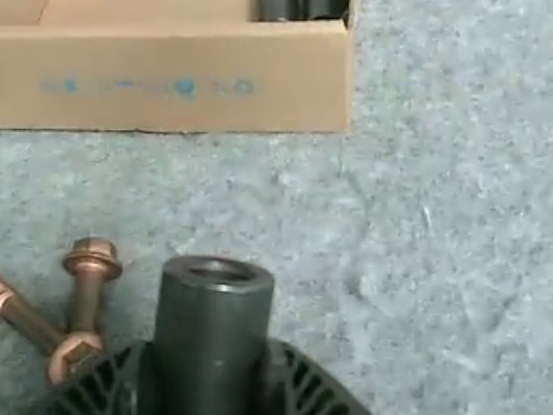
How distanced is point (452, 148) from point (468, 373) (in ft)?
0.288

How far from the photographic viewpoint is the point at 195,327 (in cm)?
11.5

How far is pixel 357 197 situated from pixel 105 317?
0.098m

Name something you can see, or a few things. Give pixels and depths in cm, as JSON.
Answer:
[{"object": "upright black sleeve", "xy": [213, 314], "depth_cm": 11.4}]

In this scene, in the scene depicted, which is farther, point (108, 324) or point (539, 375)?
point (108, 324)

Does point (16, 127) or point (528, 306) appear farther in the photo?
point (16, 127)

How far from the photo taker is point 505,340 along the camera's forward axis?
0.737 feet

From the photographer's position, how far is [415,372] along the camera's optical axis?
0.221 meters

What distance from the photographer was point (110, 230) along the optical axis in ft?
0.870

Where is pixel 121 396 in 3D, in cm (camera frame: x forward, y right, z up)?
(10.9, -2.4, -2.9)

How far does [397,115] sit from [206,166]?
0.076m

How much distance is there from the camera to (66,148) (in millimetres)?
292

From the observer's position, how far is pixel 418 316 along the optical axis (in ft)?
0.761

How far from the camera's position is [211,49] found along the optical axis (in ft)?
0.820

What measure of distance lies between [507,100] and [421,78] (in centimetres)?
3.4

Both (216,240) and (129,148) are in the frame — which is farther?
(129,148)

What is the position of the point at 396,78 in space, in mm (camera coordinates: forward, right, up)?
(295, 48, 52)

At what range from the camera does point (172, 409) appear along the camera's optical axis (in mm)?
118
